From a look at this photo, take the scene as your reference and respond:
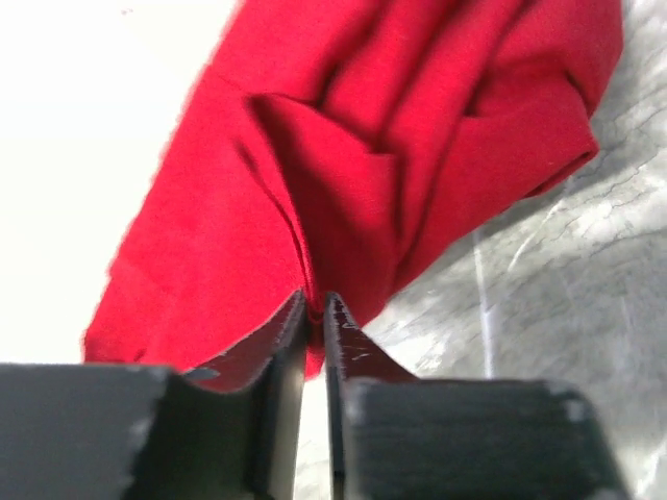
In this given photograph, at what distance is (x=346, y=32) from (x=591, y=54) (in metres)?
0.083

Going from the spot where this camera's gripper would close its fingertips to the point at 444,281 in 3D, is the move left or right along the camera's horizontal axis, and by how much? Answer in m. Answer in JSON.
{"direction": "right", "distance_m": 0.059}

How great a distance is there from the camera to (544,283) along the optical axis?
0.172 metres

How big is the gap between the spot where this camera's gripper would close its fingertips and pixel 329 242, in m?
0.023

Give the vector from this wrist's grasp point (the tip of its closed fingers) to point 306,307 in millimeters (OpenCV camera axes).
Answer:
(-2, 1, -12)

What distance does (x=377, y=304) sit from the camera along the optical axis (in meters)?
0.174

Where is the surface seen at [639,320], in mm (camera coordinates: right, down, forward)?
(121, 27, 158)

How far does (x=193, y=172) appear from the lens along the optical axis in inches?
8.66

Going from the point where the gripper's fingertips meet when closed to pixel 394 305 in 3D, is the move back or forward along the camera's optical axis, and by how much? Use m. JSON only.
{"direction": "forward", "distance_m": 0.054}

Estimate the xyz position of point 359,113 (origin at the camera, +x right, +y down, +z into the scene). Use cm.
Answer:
(1.0, -5.3, 15.4)

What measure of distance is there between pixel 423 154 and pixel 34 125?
0.337 m

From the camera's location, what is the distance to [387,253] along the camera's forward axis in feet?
0.518

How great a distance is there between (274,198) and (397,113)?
56mm

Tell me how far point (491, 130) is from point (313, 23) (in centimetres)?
7.9

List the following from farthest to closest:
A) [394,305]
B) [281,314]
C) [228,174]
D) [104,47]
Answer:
[104,47] → [394,305] → [228,174] → [281,314]

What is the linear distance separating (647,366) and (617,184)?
2.84 inches

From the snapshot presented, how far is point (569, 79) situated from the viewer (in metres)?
0.135

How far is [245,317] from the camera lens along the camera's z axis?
0.189 metres

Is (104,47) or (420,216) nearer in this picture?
(420,216)

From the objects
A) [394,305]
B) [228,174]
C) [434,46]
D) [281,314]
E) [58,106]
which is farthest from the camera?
[58,106]

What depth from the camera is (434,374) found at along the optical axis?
19.8cm

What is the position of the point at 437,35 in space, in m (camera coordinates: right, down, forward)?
(0.038, -0.078, 0.146)

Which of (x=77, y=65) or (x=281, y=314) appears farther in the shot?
(x=77, y=65)

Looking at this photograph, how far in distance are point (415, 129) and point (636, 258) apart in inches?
3.96

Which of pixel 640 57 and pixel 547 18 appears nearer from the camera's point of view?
pixel 547 18

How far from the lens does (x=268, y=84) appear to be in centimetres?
16.8

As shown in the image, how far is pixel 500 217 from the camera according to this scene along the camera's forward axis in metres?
0.178
